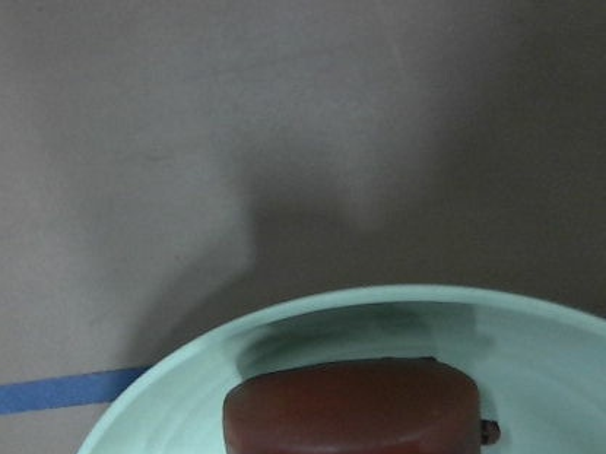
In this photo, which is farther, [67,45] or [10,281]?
[10,281]

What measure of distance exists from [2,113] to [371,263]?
0.328ft

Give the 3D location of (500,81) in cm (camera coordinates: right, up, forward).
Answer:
(4.4, 3.3, 15.4)

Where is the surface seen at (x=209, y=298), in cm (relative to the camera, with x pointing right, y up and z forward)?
(-2.5, -1.9, 18.0)

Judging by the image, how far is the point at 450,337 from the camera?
0.168 m

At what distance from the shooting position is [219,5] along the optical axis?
0.514ft

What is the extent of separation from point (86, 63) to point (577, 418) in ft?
0.497

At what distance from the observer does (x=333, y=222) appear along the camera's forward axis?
6.66 inches

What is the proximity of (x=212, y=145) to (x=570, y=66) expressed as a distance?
8.4 cm

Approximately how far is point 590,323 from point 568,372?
3.0 cm

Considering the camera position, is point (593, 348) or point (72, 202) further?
point (72, 202)

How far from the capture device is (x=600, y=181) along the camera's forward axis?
0.158 metres

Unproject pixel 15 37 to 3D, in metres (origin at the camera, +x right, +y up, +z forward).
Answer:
(-0.069, 0.045, 0.165)

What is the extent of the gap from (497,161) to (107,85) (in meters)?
0.095

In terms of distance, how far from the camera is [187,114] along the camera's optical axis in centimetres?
16.6

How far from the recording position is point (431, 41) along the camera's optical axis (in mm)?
153

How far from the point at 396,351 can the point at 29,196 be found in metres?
0.103

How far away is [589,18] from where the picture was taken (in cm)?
14.8

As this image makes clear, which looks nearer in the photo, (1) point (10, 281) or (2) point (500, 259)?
(2) point (500, 259)

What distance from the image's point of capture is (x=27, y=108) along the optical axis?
170 mm

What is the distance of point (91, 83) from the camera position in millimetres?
166
